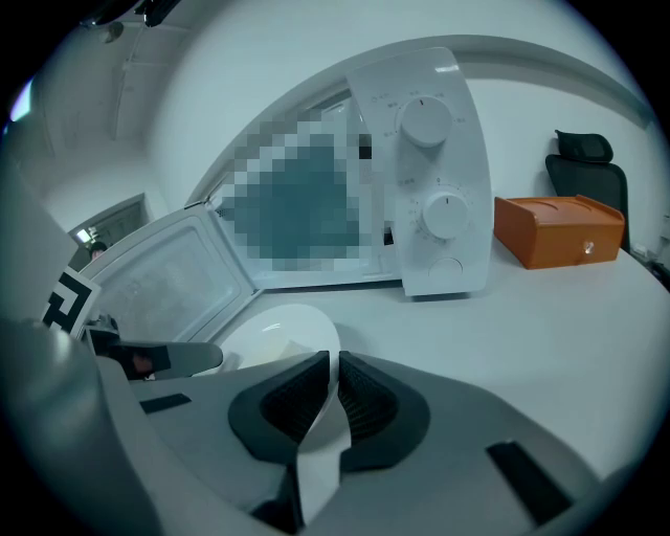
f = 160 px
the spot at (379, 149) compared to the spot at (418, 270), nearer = spot at (379, 149)
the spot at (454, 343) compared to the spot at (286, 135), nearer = spot at (454, 343)
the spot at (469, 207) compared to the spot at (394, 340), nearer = spot at (469, 207)
